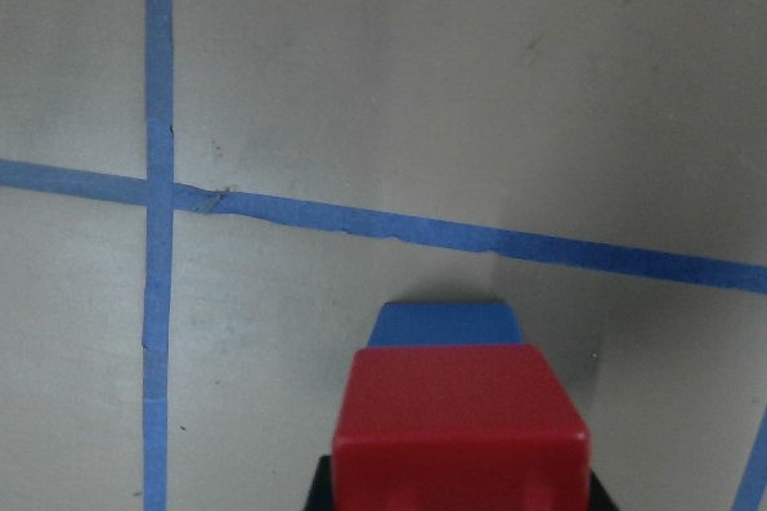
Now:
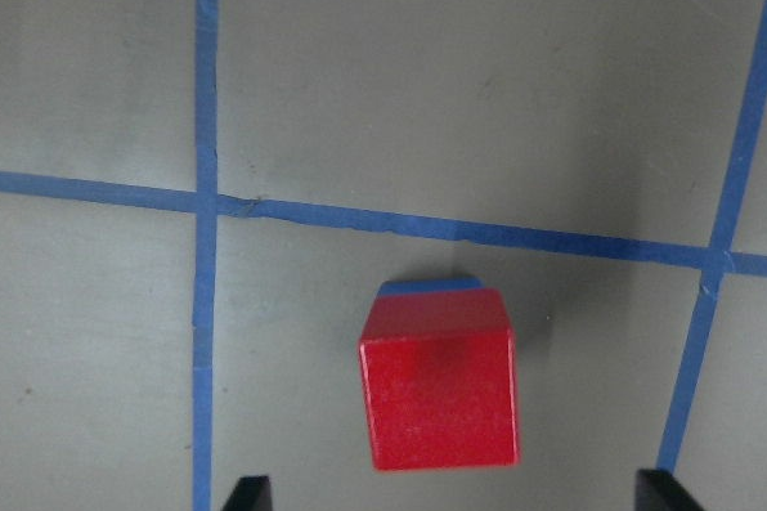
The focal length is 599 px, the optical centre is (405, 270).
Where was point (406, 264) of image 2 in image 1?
[414, 280]
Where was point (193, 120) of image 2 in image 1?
[143, 85]
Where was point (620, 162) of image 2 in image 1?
[703, 157]
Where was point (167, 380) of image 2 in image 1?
[112, 413]
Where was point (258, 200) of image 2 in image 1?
[225, 192]
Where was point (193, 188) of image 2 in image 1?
[143, 174]
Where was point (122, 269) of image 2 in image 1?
[55, 274]
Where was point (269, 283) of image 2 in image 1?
[239, 299]
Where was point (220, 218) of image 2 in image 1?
[177, 213]
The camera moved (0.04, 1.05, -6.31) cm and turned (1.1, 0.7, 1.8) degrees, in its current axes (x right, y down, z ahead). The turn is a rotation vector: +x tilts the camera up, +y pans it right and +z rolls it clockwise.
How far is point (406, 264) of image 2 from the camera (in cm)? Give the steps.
In image 1: (414, 280)
Lens distortion: small
With the camera's turn undone = (414, 280) rotated by (-1.1, -0.7, -1.8) degrees = (407, 291)
Shift in y = 291 - 264 = 27 px
Pixels from centre = 291 - 270 = 21 px
Depth = (focal length * move down - pixels from centre * move ahead) / shift = (599 * 1.05 - 21 * (-6.31)) / 27 = (628.95 - (-132.51)) / 27 = 761.46 / 27 = 28.2 cm
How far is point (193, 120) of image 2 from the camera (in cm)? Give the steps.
In image 1: (143, 85)
Lens distortion: small
With the camera's turn undone = (143, 85) rotated by (-1.1, -0.7, -1.8) degrees = (130, 105)
Shift in x = 130 - 193 = -63 px
Pixels from centre = 130 - 405 = -275 px
Depth = (focal length * move right - pixels from centre * move ahead) / shift = (599 * 0.04 - (-275) * (-6.31)) / (-63) = (23.96 - 1735.25) / (-63) = -1711.29 / (-63) = 27.2 cm
